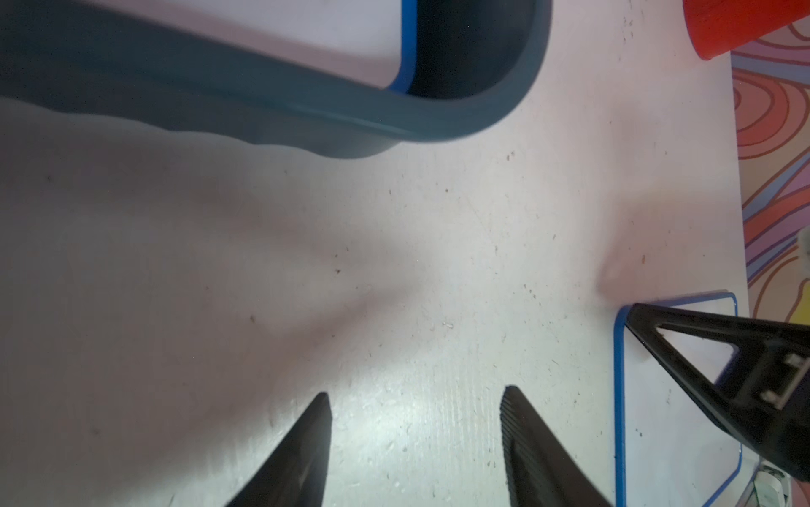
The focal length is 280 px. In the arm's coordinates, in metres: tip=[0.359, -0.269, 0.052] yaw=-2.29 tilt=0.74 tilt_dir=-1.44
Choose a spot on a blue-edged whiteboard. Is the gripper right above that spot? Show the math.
Blue-edged whiteboard: at (679, 456)
Going straight down, the gripper lands at: (363, 376)
Offset right in the image ≈ 0.331 m
Offset up in the image ≈ -0.131 m
Image right, in the arm's axes = (cos(yaw), sin(yaw)) = (cos(-2.29), sin(-2.29)) = (-0.659, -0.752)
Image up, in the arm's axes = (-sin(yaw), cos(yaw)) = (0.752, -0.659)
Move = offset right × image right + offset up × image up = 0.331 × (-0.659, -0.752) + (-0.131) × (0.752, -0.659) = (-0.317, -0.163) m
New position = tip + move = (0.359, -0.269) + (-0.317, -0.163) = (0.042, -0.432) m
Distance to move = √((-0.317)² + (-0.163)²) = 0.356 m
Lined up (within 0.02 m)? 0.356 ≥ 0.02, so no
